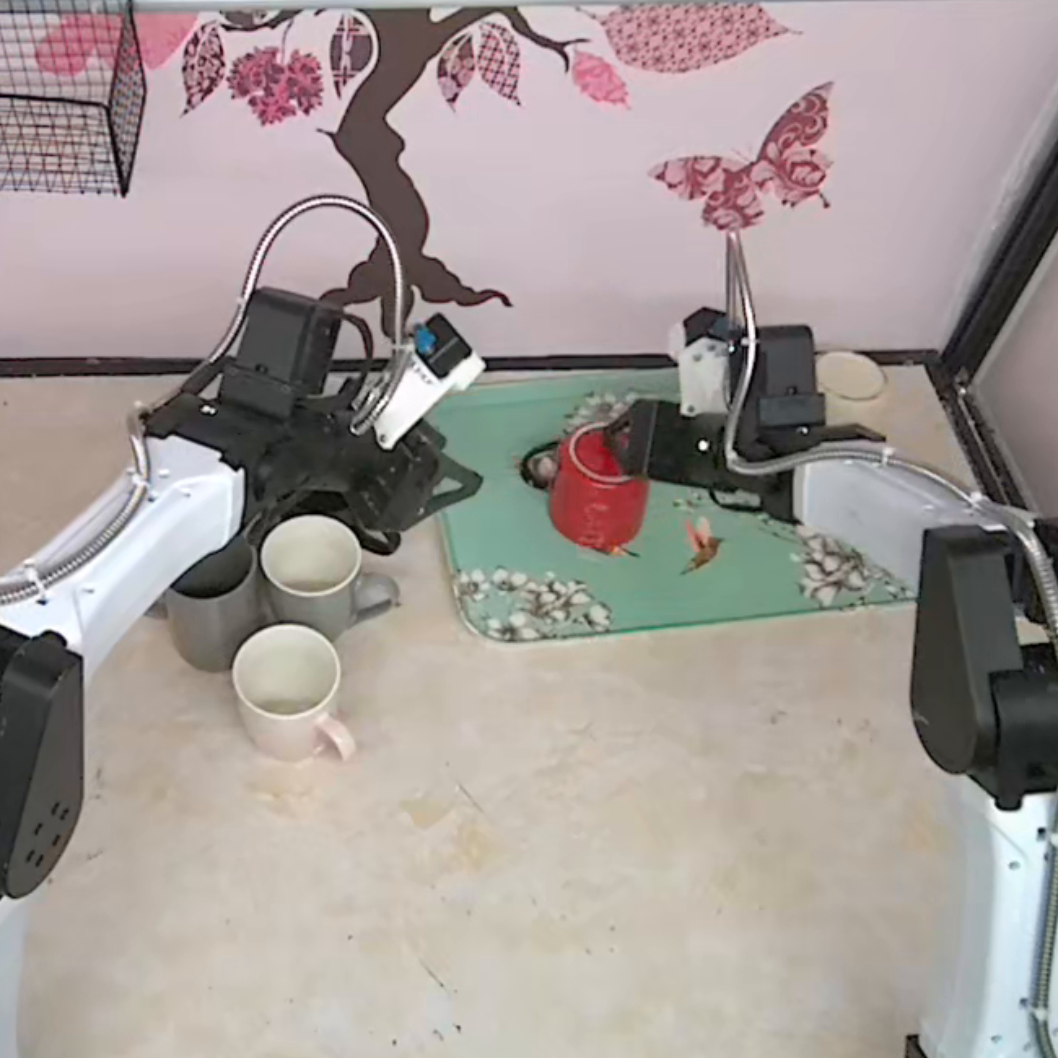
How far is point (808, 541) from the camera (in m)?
1.09
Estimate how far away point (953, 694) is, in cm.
60.1
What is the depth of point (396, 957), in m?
0.86
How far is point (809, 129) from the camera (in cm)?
110.1
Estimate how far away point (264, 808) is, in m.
0.93
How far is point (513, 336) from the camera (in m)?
1.25
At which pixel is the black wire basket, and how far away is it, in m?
(39, 88), 0.813 m
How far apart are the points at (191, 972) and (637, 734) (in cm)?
39.6
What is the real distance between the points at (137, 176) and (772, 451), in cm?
51.8
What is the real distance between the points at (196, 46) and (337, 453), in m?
0.43
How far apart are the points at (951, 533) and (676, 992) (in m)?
0.42
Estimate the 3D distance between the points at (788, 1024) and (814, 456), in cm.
40.2
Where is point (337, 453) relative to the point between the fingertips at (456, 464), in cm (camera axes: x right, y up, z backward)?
-8.9, 0.7, 11.1
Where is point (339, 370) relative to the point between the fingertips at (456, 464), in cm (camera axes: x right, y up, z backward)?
-8.8, 6.1, 13.1
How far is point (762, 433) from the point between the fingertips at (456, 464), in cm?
22.3
